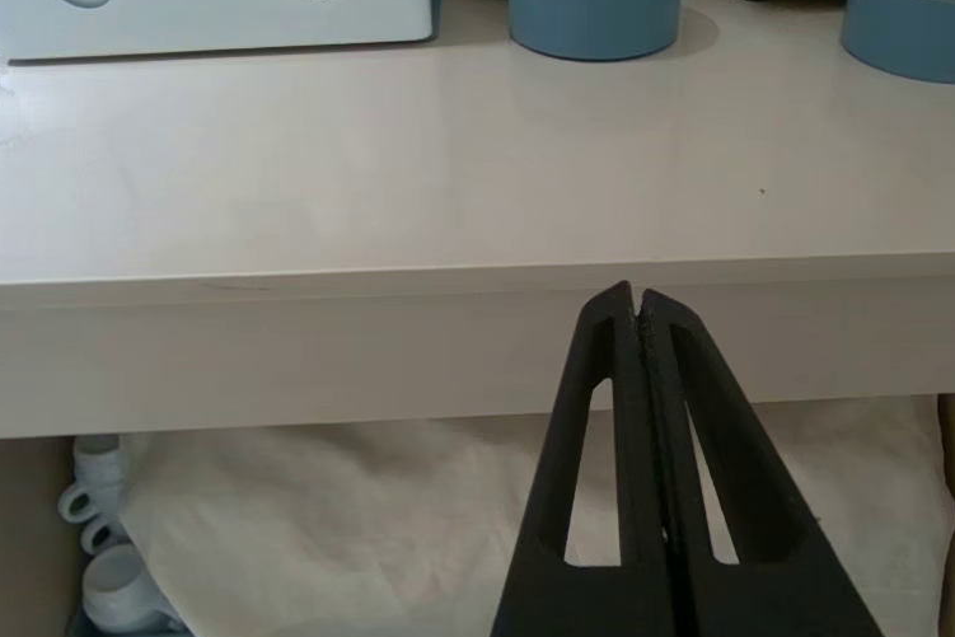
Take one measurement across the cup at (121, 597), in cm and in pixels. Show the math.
True size ≈ 7.7 cm
Endpoints: (95, 557), (143, 632)
Size in pixels = √((143 - 95)² + (632 - 557)²) = 89 px
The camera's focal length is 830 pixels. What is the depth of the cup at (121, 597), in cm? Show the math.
Distance from the camera = focal length × true size / size in pixels = 830 × 7.7 / 89 = 71.8 cm
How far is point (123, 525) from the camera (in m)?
0.677
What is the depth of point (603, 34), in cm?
52.1
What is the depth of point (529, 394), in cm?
41.8
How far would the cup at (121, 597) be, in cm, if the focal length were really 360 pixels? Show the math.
Distance from the camera = focal length × true size / size in pixels = 360 × 7.7 / 89 = 31.1 cm
